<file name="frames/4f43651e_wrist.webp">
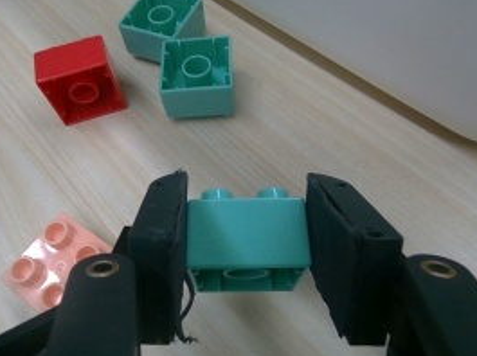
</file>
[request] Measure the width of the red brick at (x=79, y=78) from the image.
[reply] Approximately 32 mm
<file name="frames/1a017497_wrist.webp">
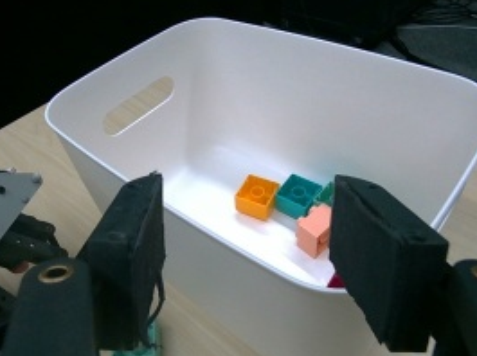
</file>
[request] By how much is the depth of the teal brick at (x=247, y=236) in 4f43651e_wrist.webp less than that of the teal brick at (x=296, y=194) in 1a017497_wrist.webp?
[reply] 261 mm
